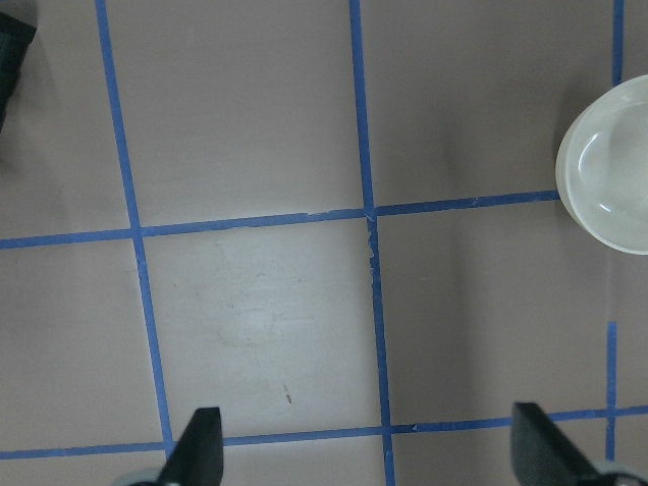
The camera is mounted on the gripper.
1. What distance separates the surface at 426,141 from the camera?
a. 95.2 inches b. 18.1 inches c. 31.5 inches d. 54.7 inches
b.
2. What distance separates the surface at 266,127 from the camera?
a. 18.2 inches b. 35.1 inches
a.
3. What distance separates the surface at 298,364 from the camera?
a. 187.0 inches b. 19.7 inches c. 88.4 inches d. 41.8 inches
b.
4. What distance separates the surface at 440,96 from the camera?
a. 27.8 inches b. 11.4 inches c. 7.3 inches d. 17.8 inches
d.
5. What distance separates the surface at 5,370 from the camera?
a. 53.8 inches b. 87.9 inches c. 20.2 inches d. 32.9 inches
c.
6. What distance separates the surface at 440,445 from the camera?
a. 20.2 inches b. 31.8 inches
a.
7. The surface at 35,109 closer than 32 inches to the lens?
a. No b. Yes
b.
